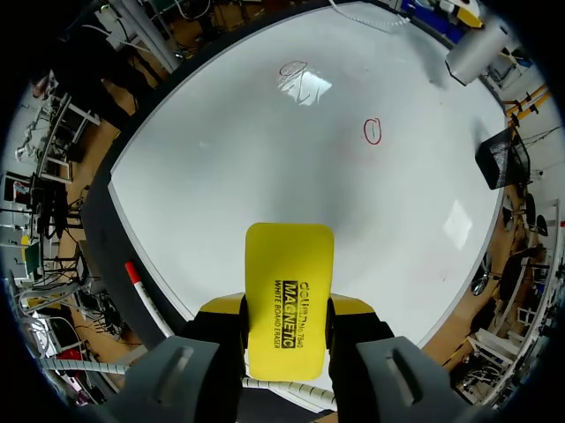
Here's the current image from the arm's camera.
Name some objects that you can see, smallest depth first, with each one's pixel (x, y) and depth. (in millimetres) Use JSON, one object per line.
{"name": "white whiteboard", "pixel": [363, 132], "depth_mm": 199}
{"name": "red marker", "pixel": [131, 269], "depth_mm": 208}

